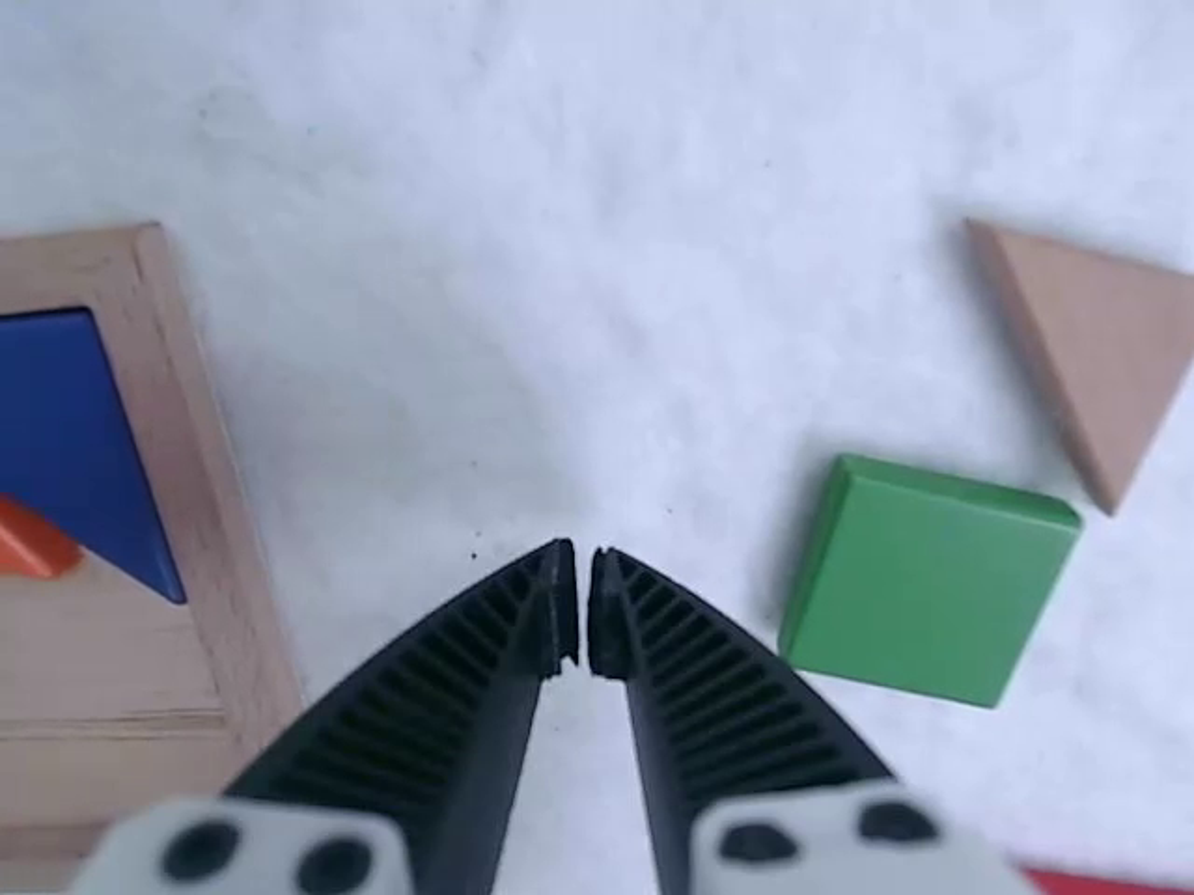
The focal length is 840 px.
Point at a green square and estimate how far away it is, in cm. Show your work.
Pixel: (930, 580)
Edges: (800, 555), (1044, 608)
Span in pixels = √((1044 − 800)² + (608 − 555)²) = 250 px
Physical span ≈ 3.7 cm
Depth = focal length × physical span ÷ span in pixels = 840 × 3.7 ÷ 250 = 12.4 cm
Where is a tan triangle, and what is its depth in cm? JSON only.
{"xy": [1101, 345], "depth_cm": 11.5}
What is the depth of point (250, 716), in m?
0.15
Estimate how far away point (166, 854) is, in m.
0.07
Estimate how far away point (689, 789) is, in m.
0.08
